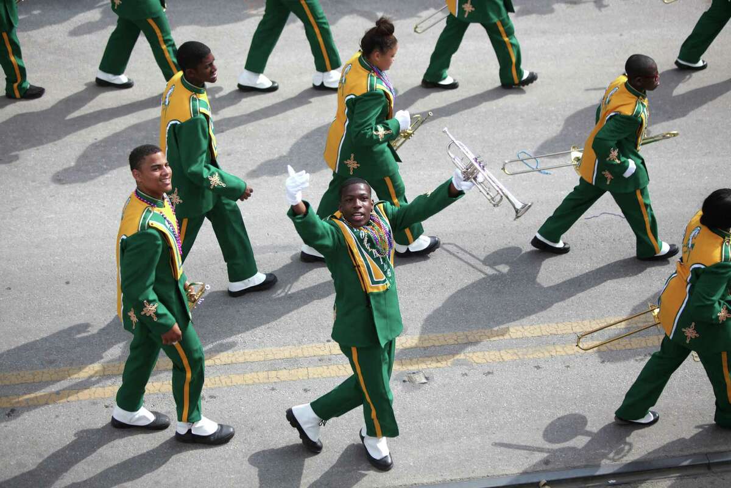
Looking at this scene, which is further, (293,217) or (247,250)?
(247,250)

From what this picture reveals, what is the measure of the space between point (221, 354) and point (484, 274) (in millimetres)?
2761

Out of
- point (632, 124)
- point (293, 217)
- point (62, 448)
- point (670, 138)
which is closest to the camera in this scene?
point (293, 217)

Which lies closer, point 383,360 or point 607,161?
point 383,360

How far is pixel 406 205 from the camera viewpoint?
10.7m

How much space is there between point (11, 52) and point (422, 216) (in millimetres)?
9236

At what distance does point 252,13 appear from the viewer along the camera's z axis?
22.8m

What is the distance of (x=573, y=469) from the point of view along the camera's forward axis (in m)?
11.0

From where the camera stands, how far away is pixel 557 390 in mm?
12383

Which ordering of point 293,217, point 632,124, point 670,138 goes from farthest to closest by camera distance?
point 670,138 → point 632,124 → point 293,217

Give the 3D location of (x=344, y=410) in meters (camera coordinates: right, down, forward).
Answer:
(-0.13, 1.03, 11.09)

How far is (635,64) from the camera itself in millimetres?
13625

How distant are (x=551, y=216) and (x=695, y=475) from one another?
176 inches

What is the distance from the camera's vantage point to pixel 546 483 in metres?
10.8

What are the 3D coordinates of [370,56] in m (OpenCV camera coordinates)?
(0.04, -1.41, 13.59)

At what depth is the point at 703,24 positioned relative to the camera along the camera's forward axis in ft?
66.2

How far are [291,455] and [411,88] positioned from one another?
9494mm

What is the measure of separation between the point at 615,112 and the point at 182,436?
4.53m

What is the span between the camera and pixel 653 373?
447 inches

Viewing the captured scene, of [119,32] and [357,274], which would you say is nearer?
[357,274]

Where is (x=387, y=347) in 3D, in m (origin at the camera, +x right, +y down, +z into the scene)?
(0.13, 0.62, 10.73)

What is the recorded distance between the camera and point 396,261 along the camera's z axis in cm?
1530

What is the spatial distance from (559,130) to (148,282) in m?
9.38
